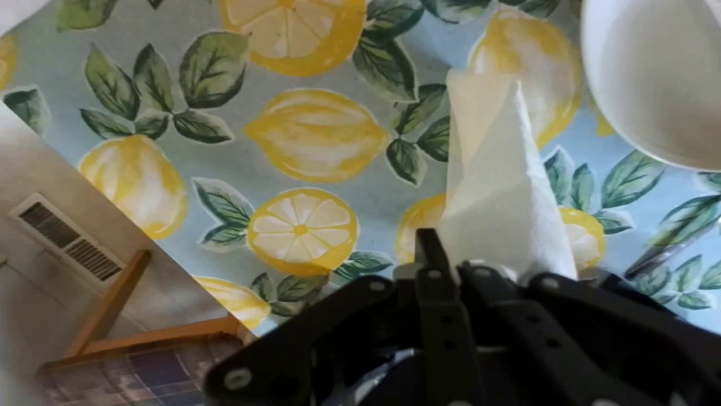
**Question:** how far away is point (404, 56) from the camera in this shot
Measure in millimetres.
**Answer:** about 236 mm

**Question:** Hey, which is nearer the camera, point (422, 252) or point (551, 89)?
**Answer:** point (422, 252)

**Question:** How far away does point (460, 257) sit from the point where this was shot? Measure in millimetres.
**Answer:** about 147 mm

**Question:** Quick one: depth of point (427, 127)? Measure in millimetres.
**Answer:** about 259 mm

